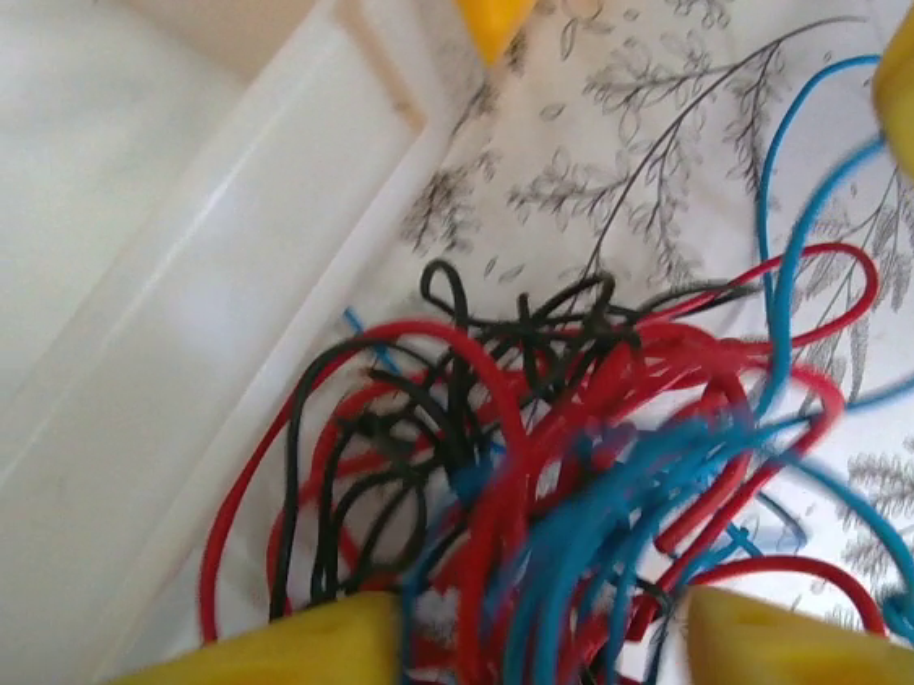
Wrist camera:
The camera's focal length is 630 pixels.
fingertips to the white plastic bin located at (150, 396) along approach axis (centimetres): 3
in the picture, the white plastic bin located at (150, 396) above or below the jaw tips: above
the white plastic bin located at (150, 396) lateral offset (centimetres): left 7
